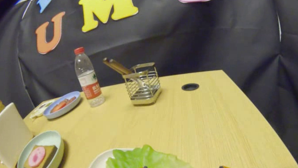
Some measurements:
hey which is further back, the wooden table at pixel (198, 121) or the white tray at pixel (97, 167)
The wooden table.
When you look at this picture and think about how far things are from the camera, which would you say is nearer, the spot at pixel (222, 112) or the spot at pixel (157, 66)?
The spot at pixel (222, 112).
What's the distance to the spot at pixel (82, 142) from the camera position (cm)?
Approximately 29.8cm.
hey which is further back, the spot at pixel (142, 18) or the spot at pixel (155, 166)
The spot at pixel (142, 18).
